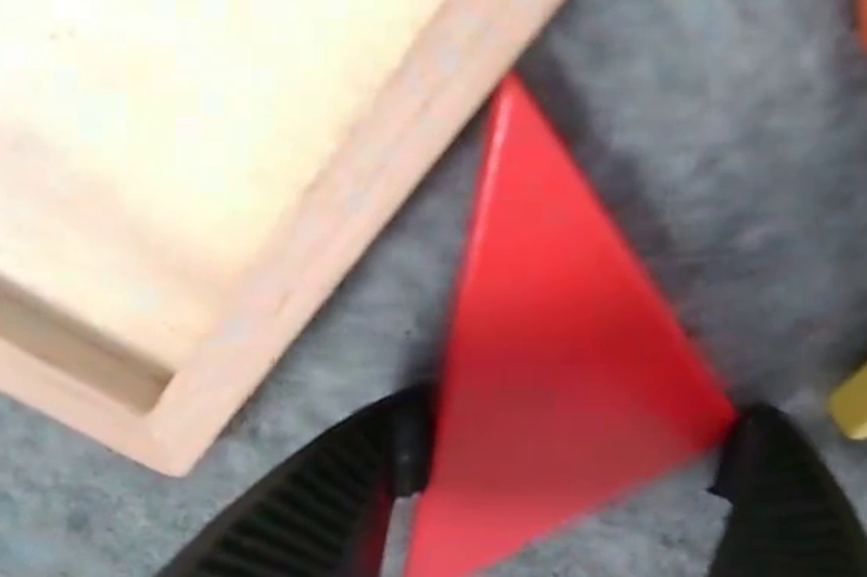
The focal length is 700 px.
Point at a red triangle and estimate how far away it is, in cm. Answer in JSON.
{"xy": [549, 367], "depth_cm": 10.9}
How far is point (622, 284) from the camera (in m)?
0.102
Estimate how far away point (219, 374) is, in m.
0.112
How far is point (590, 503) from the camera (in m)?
0.123
